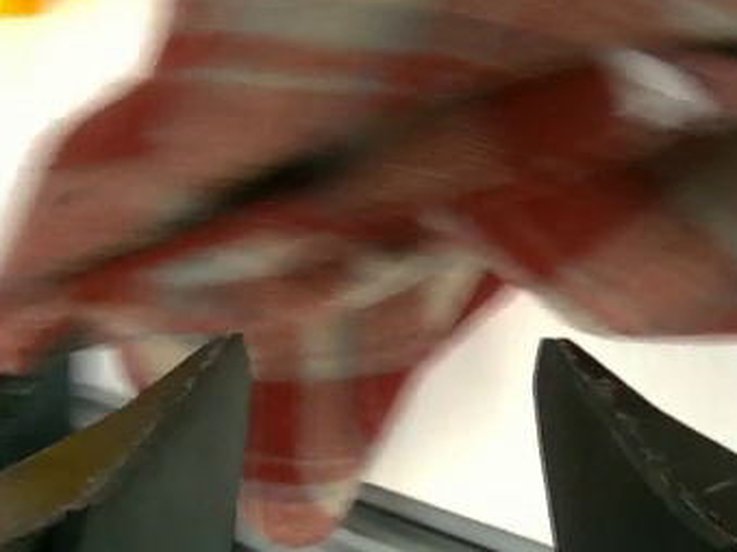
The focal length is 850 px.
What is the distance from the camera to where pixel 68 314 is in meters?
0.21

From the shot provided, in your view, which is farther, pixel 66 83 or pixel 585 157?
pixel 66 83

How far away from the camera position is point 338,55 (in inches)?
8.75

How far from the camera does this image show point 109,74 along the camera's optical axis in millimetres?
480

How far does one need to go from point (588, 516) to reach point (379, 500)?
0.29 metres

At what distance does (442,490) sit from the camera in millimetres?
369

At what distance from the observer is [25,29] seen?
52.8 cm

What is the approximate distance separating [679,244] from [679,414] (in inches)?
3.29

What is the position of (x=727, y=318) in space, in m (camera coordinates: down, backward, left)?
(0.012, -0.240, -0.103)

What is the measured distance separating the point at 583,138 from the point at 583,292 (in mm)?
45

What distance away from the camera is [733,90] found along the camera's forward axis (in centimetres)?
21.8

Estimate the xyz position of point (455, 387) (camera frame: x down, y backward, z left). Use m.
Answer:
(0.048, -0.357, -0.037)

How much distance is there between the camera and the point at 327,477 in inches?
13.30

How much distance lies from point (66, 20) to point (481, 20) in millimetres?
353

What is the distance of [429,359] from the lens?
1.097ft

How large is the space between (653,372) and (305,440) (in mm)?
134

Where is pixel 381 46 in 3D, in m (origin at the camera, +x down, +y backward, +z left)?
(-0.058, -0.222, -0.003)

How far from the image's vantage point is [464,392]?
0.35m

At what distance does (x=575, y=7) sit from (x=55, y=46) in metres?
0.38
